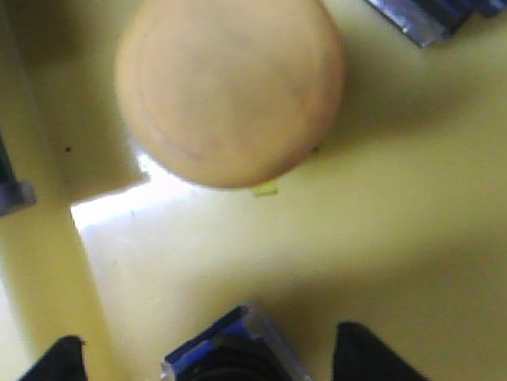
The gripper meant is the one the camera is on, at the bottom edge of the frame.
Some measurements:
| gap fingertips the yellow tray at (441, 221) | 3.6 in |
